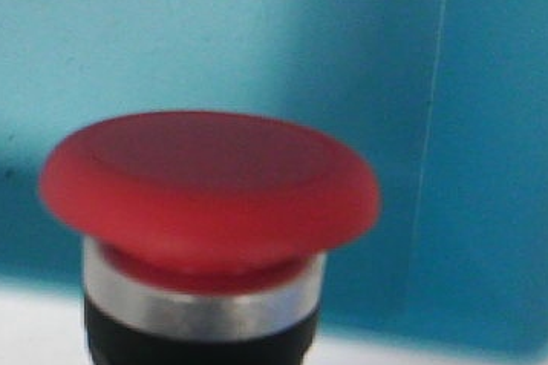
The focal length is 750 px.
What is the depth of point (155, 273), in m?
0.083
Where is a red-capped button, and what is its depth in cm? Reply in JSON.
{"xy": [213, 194], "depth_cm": 7.9}
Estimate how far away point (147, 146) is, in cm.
9.3
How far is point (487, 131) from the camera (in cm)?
26.6
